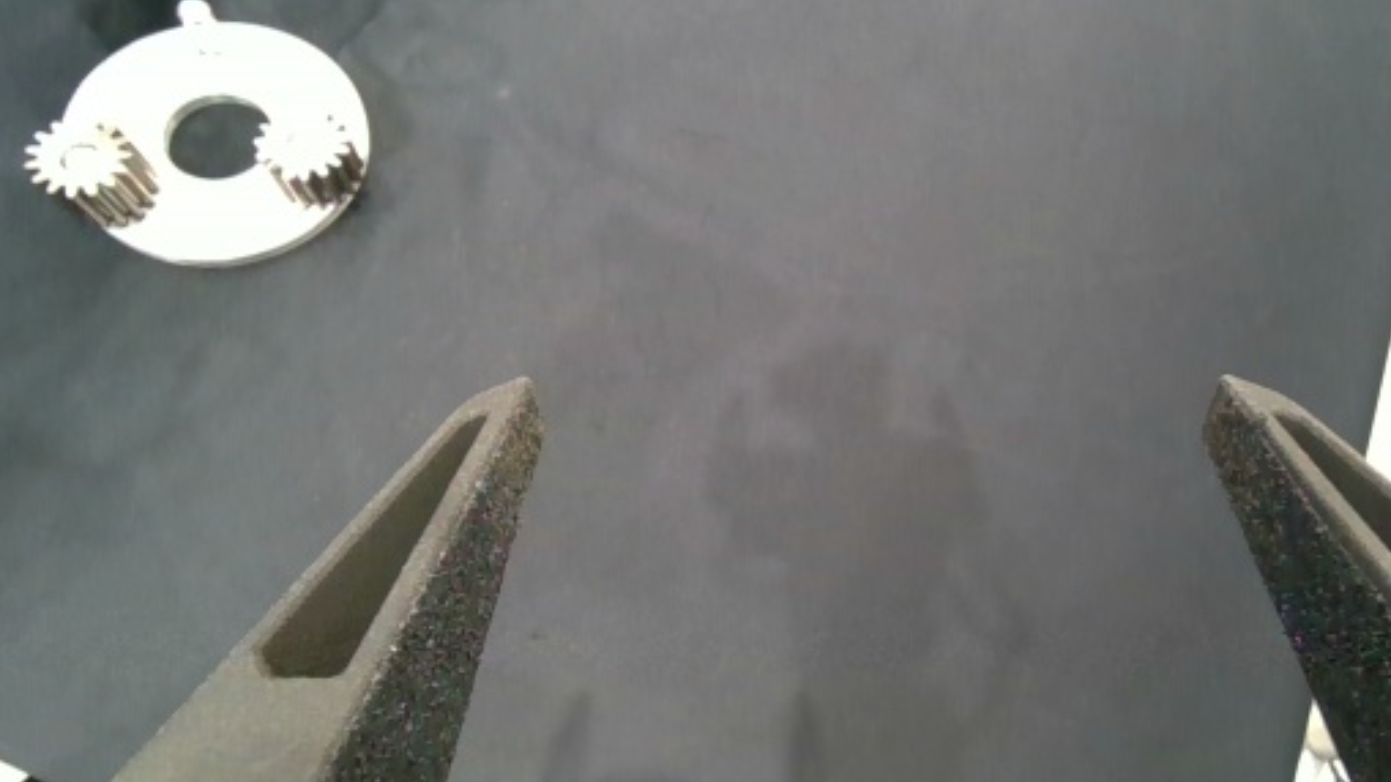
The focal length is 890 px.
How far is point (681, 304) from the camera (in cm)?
46.7
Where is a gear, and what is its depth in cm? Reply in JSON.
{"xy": [88, 168], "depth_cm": 41.3}
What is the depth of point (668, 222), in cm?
48.0
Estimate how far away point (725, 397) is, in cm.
45.6
